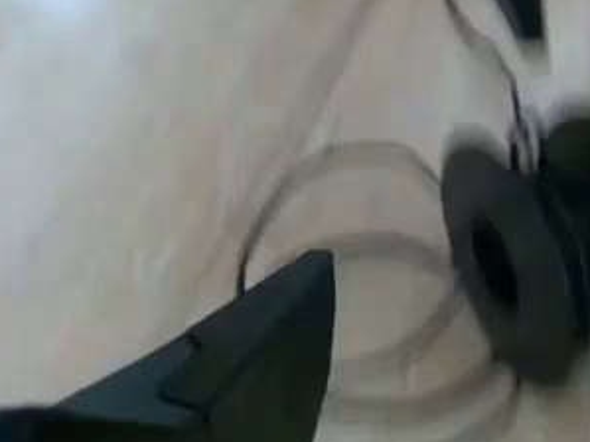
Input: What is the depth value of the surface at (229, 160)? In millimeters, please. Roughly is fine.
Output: 222
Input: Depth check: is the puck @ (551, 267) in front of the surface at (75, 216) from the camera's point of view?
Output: yes
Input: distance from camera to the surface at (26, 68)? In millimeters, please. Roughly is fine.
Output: 252
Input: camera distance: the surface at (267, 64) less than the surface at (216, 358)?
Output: no
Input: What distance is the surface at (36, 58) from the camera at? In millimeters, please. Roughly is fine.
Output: 254
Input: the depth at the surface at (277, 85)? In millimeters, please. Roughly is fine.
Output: 238
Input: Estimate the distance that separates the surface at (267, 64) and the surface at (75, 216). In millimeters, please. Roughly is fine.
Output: 86
